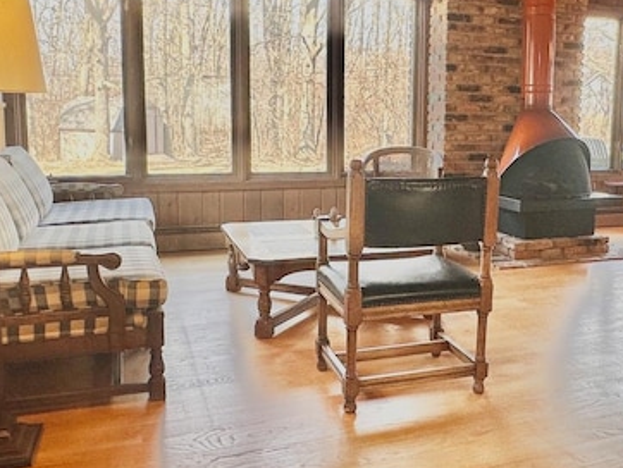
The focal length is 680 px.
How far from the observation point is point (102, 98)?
5195mm

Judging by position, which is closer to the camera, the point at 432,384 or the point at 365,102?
the point at 432,384

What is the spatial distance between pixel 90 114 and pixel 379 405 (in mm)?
3524

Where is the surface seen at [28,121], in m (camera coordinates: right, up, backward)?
(-1.99, 0.81, -5.11)

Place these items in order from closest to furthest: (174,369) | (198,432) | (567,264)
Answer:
1. (198,432)
2. (174,369)
3. (567,264)

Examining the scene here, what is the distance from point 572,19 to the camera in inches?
214

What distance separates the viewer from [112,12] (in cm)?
509

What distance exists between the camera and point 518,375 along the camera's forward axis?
2.87 metres

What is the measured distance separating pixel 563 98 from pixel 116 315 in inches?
170

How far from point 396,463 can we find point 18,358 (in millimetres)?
1443

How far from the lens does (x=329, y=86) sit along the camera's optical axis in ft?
18.2

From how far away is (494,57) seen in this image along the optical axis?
528 centimetres

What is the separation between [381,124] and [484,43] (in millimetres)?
1099

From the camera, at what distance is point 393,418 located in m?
2.53

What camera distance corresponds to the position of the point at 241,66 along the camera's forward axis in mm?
5356

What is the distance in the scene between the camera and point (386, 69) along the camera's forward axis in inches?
223

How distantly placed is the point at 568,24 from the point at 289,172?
2657mm

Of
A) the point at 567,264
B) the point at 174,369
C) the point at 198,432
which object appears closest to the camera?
the point at 198,432

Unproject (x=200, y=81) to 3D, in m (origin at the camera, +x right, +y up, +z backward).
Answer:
(-0.84, 1.18, -5.34)

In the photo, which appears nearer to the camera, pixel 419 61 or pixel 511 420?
pixel 511 420

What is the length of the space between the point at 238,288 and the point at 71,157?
1.90m

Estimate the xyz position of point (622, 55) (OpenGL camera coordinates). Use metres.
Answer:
(3.04, 1.74, -6.26)
